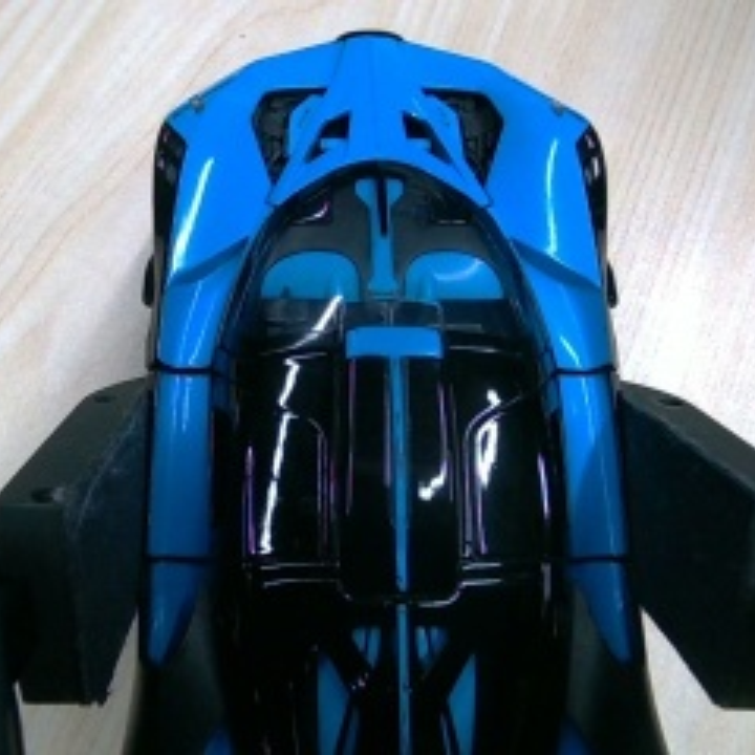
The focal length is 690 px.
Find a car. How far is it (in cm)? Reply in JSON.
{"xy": [388, 542], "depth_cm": 7.5}
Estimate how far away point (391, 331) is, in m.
0.08
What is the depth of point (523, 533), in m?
0.08
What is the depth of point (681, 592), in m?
0.08
